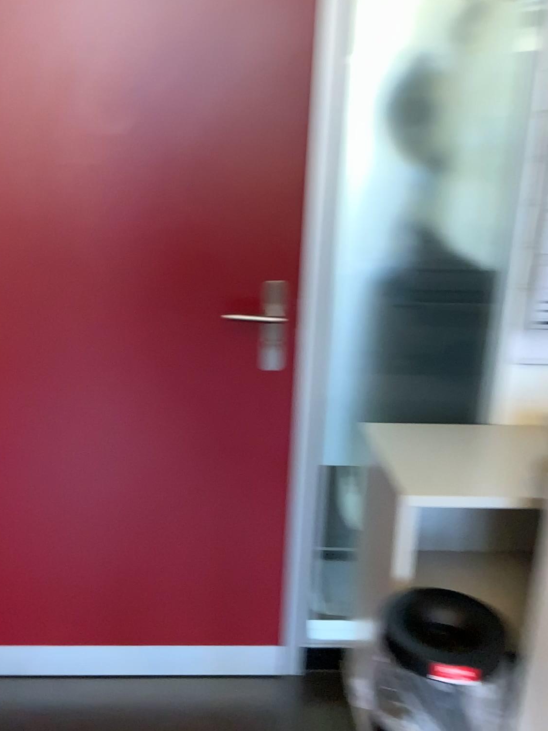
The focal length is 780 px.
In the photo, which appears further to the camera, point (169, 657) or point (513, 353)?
point (169, 657)

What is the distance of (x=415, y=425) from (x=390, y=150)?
26.6 inches

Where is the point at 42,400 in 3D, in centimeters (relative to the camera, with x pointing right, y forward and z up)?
(-59, 195, -9)

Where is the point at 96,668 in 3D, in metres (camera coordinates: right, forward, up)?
(-0.50, 2.18, -0.85)

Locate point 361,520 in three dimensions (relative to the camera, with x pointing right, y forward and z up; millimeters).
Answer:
(253, 2269, -448)

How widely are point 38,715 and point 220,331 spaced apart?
1.10m

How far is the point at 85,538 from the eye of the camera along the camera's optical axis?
6.80 ft

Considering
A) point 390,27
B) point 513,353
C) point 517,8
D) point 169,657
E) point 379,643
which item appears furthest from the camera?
point 169,657

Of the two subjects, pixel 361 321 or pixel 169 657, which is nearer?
pixel 361 321

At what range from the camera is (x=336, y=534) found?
7.01 ft

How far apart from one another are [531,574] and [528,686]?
25.7 inches

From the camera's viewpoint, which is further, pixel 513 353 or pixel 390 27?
pixel 513 353

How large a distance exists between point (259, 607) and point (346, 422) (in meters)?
0.59

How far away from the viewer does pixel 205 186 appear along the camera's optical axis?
1811 millimetres

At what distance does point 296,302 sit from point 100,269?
1.58 ft

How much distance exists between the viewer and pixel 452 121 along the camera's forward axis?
1.91 meters

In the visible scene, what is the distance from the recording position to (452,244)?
199cm

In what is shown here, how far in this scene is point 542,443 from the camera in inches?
72.4

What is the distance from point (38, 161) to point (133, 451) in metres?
0.75

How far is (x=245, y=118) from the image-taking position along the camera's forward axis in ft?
5.80

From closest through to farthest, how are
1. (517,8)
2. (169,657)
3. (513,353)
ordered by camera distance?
(517,8)
(513,353)
(169,657)

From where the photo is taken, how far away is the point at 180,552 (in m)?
2.10

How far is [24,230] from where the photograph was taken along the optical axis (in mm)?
1822
